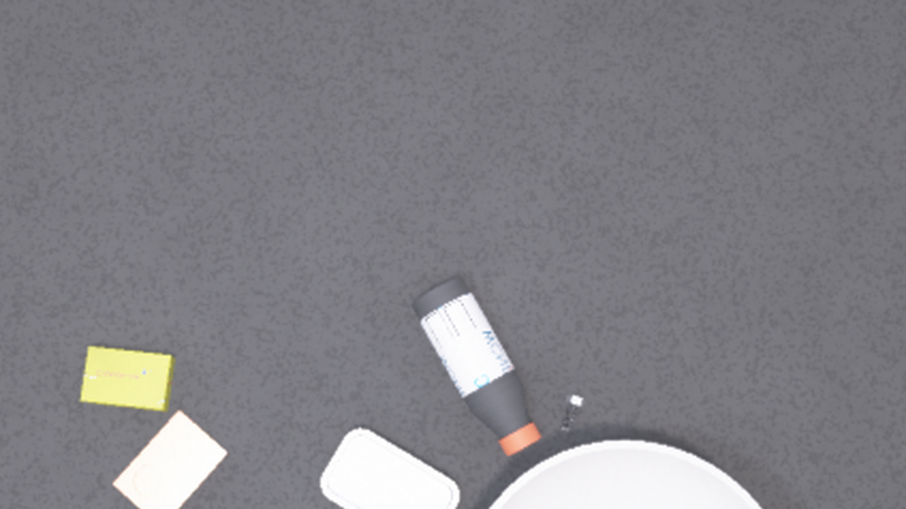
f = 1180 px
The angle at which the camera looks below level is 78°.
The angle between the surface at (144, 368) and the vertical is 90°.
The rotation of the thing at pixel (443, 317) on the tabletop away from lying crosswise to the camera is 61°.
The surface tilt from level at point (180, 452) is 0°.
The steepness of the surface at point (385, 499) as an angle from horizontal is 0°.
